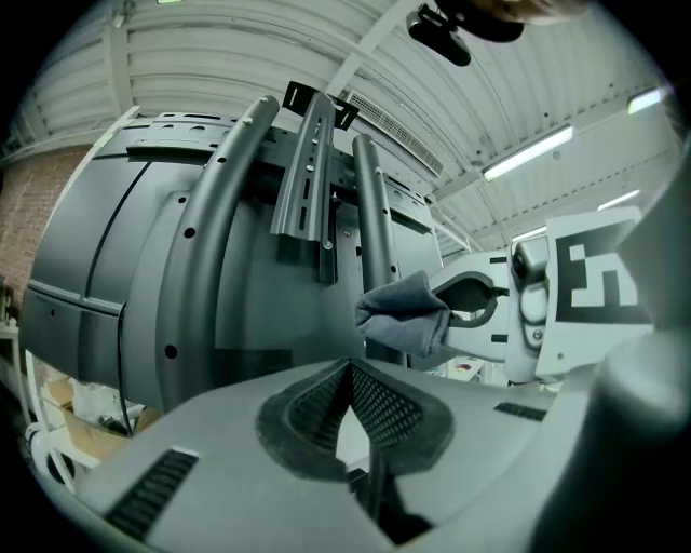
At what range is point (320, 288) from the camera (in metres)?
0.24

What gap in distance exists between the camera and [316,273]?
0.25 meters

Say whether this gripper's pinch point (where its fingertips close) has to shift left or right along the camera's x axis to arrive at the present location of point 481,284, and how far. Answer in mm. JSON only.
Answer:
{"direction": "right", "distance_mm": 111}

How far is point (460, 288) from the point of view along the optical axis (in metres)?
0.14

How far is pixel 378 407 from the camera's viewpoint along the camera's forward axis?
0.233 feet

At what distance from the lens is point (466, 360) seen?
1289mm

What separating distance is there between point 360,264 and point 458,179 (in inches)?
97.28

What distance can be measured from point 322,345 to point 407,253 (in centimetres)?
35.0

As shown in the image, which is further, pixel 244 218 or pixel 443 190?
pixel 443 190

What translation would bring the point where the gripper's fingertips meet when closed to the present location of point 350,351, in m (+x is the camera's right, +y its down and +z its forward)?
(-0.002, 0.059, 0.123)

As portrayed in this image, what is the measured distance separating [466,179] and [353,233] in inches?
94.16

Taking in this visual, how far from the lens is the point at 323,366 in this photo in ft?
0.33

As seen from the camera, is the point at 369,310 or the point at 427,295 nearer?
the point at 427,295

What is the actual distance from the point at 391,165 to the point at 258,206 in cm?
166.2

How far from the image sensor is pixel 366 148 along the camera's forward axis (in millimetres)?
275

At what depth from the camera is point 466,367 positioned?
1.15m

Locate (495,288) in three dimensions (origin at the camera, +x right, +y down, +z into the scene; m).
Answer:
(0.122, 0.010, 0.106)

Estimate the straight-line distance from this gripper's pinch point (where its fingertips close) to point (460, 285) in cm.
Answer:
11.4

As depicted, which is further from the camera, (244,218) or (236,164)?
(244,218)

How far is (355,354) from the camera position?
0.23 metres

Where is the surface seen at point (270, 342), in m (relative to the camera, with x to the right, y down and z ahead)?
(-0.094, 0.082, 0.184)

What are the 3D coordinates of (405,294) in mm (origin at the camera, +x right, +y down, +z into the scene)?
(45, 13, 119)

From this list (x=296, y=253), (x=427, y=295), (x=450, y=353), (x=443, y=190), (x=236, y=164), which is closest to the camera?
(x=427, y=295)

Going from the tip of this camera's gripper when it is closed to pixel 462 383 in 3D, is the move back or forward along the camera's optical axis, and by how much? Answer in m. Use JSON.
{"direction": "back", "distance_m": 0.051}

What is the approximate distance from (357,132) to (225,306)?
159.7cm

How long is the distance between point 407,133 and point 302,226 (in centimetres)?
168.0

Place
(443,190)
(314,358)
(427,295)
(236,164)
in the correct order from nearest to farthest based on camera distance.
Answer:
1. (427,295)
2. (236,164)
3. (314,358)
4. (443,190)
